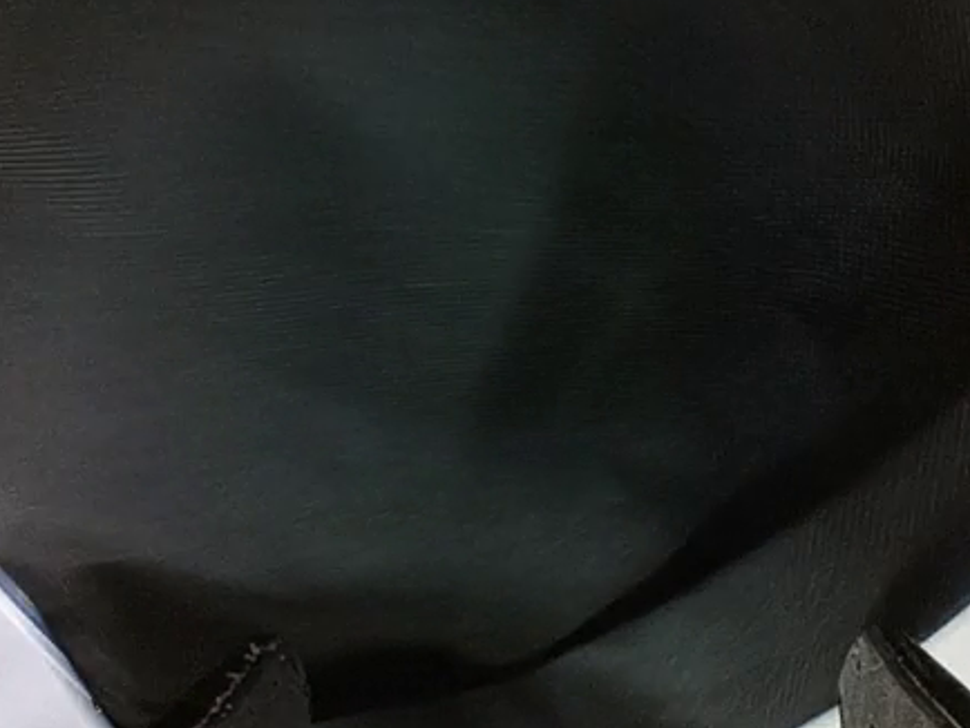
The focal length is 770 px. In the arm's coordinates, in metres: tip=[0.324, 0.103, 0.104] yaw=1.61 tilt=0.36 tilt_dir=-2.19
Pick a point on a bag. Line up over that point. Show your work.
Bag: at (530, 235)
Going straight down, the gripper lands at: (677, 478)
Offset right in the image ≈ -0.030 m
Offset up in the image ≈ 0.047 m
Image right, in the arm's axes = (cos(yaw), sin(yaw)) = (cos(1.61), sin(1.61)) = (-0.039, 0.999)
Image up, in the arm's axes = (-sin(yaw), cos(yaw)) = (-0.999, -0.039)
Move = offset right · image right + offset up · image up = -0.030 · (-0.039, 0.999) + 0.047 · (-0.999, -0.039) = (-0.046, -0.032) m
Goal = tip + move = (0.324, 0.103) + (-0.046, -0.032) = (0.278, 0.071) m
Distance to move = √((-0.046)² + (-0.032)²) = 0.056 m
Already lined up (within 0.02 m)? 0.056 ≥ 0.02, so no
